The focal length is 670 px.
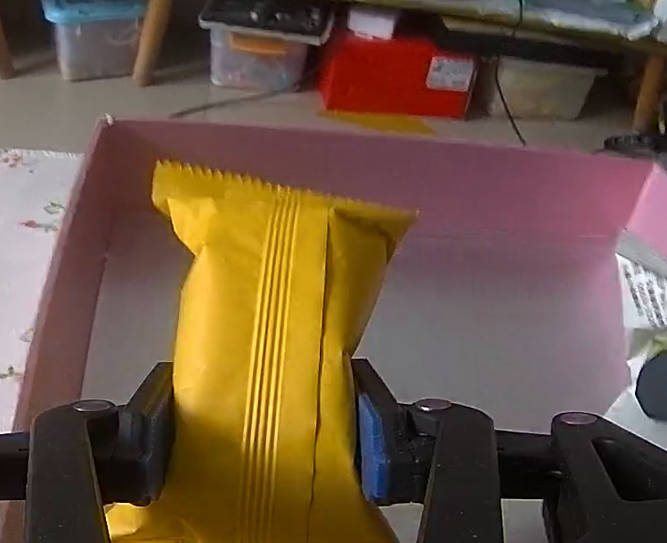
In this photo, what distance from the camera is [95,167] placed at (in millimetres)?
220

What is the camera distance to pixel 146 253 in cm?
24.4

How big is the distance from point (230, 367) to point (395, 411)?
3.3cm

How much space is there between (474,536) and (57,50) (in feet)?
3.430

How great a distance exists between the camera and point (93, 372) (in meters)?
0.202

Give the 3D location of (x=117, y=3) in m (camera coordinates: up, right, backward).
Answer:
(0.389, -0.310, -0.877)

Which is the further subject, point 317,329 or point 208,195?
point 208,195

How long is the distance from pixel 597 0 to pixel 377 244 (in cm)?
91.7

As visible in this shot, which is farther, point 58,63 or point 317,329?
point 58,63

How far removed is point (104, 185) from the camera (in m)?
0.231

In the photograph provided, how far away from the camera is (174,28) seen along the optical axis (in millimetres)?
945

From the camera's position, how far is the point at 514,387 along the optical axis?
231mm

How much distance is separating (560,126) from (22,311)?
1.011 m

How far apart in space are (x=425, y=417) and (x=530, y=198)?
0.201 meters

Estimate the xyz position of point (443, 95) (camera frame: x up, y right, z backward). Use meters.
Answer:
(0.266, 0.173, -0.990)

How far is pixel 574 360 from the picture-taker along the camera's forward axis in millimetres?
246

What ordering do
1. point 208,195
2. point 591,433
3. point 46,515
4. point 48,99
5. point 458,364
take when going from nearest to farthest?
point 46,515 < point 591,433 < point 208,195 < point 458,364 < point 48,99

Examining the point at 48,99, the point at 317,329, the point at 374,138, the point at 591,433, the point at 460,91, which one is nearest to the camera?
the point at 591,433

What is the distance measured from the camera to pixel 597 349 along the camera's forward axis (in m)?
0.252

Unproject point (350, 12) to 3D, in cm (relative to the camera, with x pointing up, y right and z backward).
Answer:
(37.6, 3.0, -92.4)

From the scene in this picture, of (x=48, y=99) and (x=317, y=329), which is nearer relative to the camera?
(x=317, y=329)

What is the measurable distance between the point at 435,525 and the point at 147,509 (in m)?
0.059

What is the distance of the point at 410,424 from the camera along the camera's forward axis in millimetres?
107
